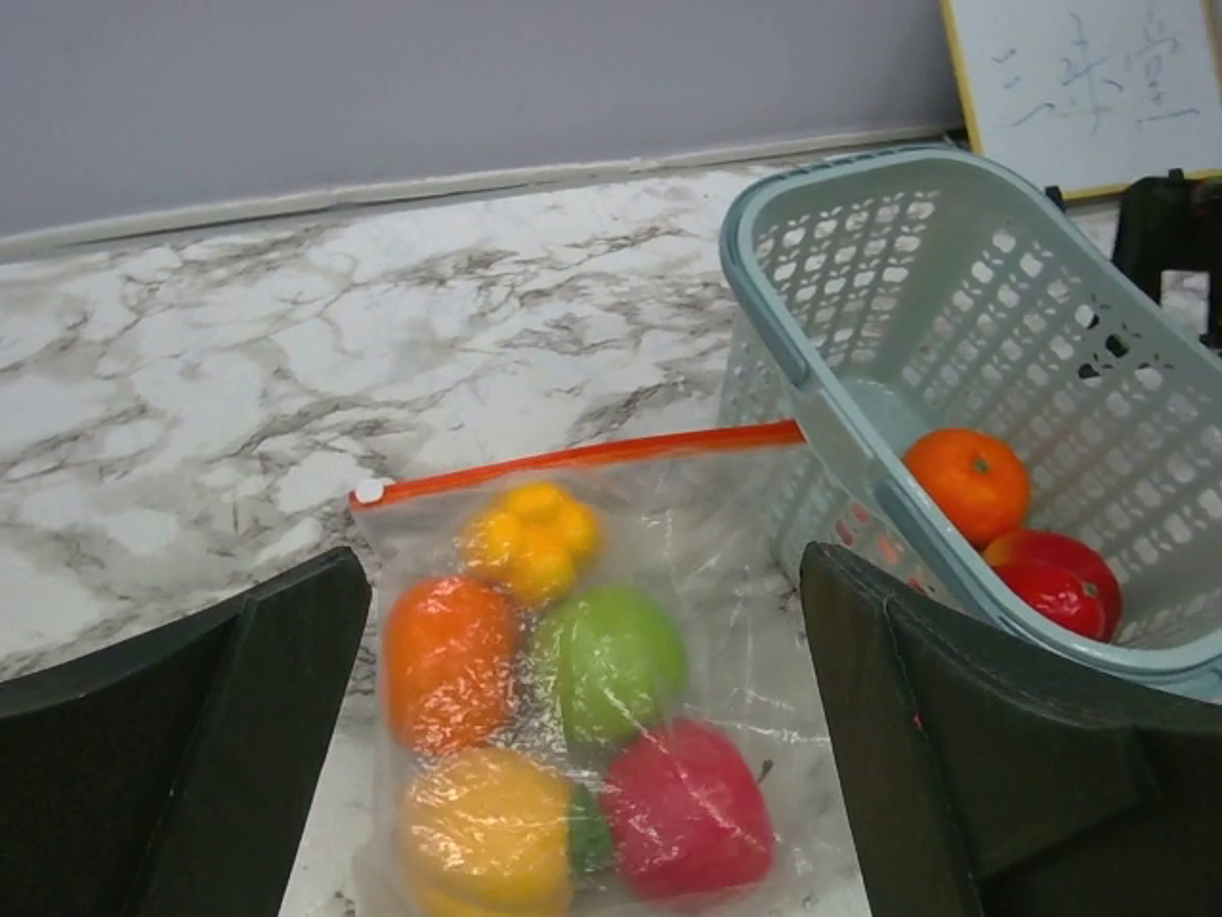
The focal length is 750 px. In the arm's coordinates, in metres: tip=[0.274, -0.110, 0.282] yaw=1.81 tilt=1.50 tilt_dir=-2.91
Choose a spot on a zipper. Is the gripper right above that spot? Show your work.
Zipper: at (592, 459)
Where the gripper would land: (562, 796)
Offset right in the picture ≈ 0.011 m
Offset up in the picture ≈ 0.179 m
Picture right, in the arm's axes = (cos(yaw), sin(yaw)) = (cos(1.81), sin(1.81)) = (-0.237, 0.972)
Picture up, in the arm's axes = (-sin(yaw), cos(yaw)) = (-0.972, -0.237)
Move = offset right · picture right + offset up · picture up = 0.011 · (-0.237, 0.972) + 0.179 · (-0.972, -0.237) = (-0.177, -0.032) m
Goal = tip + move = (0.274, -0.110) + (-0.177, -0.032) = (0.097, -0.142) m
Distance to move = √((-0.177)² + (-0.032)²) = 0.180 m
Lined up (within 0.02 m)? 0.180 ≥ 0.02, so no
